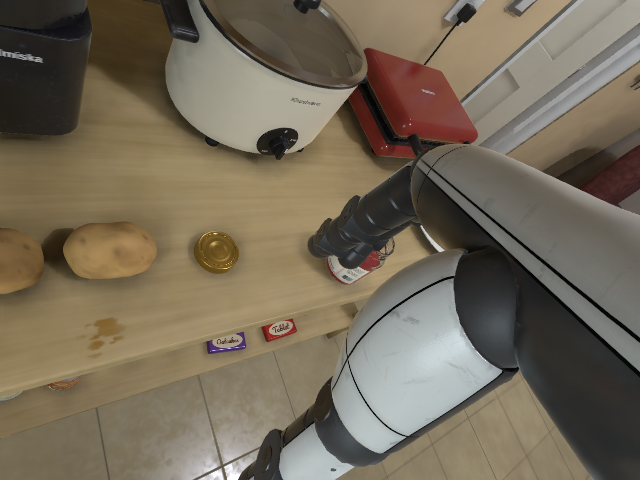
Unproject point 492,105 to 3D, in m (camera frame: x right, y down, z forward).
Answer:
(0.976, -0.761, 2.200)

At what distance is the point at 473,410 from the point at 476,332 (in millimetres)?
2139

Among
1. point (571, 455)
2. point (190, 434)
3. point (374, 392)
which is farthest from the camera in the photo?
point (571, 455)

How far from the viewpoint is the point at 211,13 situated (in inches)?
19.03

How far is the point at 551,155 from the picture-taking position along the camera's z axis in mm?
2575

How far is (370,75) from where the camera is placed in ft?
2.75

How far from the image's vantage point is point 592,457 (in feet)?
0.24

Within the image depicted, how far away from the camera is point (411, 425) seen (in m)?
0.11

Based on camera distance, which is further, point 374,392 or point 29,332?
point 29,332

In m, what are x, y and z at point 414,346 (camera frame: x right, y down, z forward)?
(0.025, 0.028, 0.102)

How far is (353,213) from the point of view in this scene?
21.6 cm

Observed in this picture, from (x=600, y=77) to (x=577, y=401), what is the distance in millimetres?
2306

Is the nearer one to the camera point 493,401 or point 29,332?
point 29,332

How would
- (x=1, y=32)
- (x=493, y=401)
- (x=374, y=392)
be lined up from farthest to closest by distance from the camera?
(x=493, y=401), (x=1, y=32), (x=374, y=392)

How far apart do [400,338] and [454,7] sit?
115.7 cm

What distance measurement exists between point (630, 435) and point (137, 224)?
1.713 ft

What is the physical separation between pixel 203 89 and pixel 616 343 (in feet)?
1.90

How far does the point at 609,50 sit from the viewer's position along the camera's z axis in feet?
5.88

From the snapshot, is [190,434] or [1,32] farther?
[190,434]

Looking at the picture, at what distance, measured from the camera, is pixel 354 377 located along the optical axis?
117 millimetres

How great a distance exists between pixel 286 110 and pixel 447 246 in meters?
0.50

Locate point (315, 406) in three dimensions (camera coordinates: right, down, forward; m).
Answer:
(-0.002, 0.059, 0.139)

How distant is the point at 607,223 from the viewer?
0.276 feet
